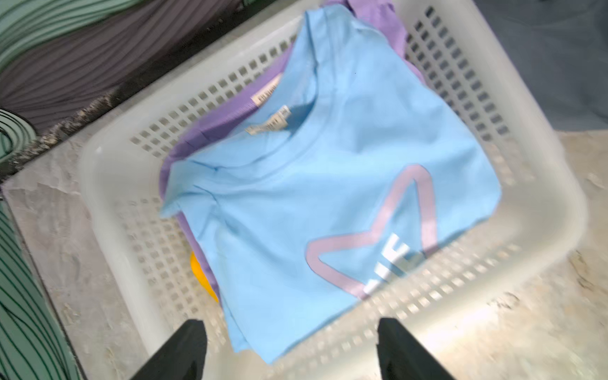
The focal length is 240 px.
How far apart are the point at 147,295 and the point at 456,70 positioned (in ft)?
1.058

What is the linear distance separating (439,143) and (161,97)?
9.29 inches

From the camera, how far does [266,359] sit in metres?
0.201

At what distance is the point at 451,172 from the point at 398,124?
60 millimetres

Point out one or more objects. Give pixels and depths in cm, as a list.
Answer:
- light blue star t-shirt (322, 200): 21.8 cm

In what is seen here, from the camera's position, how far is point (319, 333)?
209 millimetres

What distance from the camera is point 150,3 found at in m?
0.256

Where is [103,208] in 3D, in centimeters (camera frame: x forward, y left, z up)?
(19.5, 17.4, -1.5)

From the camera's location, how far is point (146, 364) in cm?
6.5

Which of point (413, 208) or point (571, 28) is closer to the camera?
point (413, 208)

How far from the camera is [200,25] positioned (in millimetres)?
306

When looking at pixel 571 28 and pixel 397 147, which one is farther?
pixel 571 28

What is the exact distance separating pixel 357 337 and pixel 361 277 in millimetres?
45

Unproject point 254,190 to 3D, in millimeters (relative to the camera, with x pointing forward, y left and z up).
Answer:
(212, 45, -1)

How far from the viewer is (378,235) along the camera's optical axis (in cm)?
21.9

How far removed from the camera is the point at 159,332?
0.616 ft

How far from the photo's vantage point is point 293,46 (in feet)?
0.688
